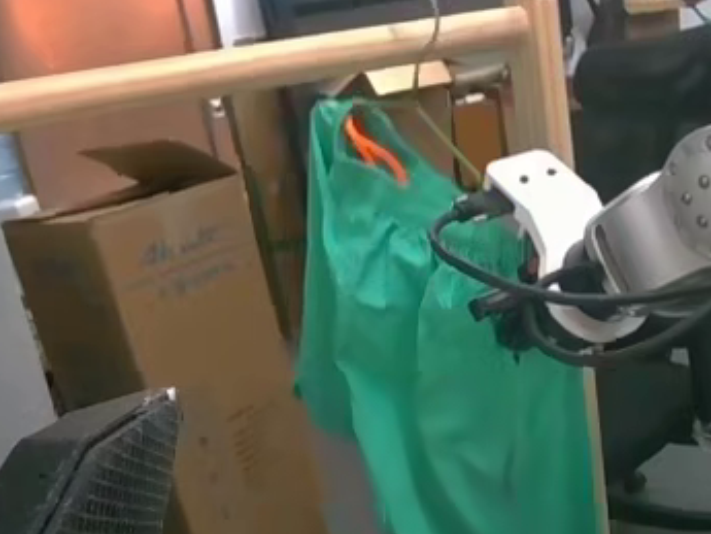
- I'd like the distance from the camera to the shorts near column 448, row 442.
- Its depth is about 58.2 cm.
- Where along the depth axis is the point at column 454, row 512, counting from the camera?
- 58.7 cm.
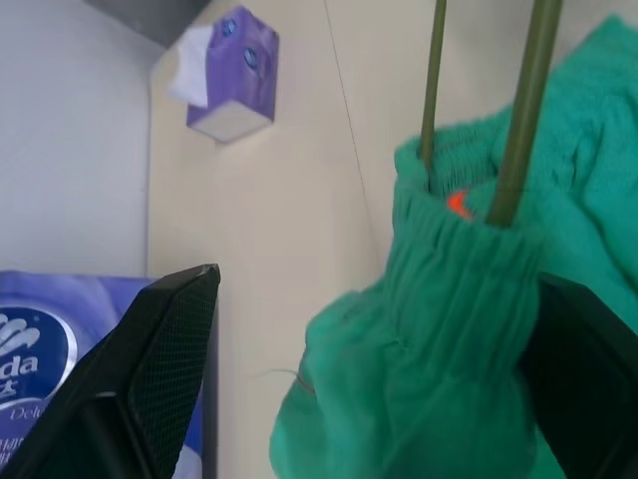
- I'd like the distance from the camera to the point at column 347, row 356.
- Its depth is about 8.6 cm.
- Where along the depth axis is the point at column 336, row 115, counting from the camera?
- 38.1 cm.
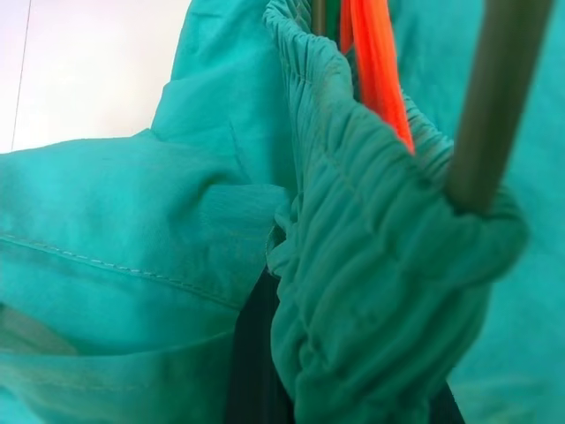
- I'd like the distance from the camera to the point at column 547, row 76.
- Its depth is about 13.9 cm.
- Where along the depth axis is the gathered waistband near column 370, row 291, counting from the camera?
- 5.8 cm.
